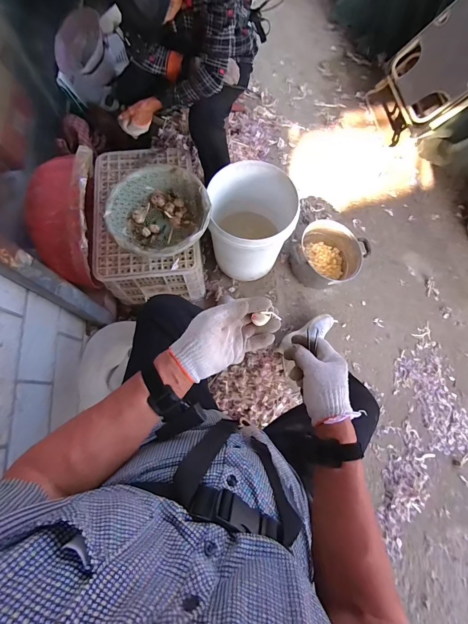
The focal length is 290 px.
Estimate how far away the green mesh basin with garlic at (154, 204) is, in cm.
102.3
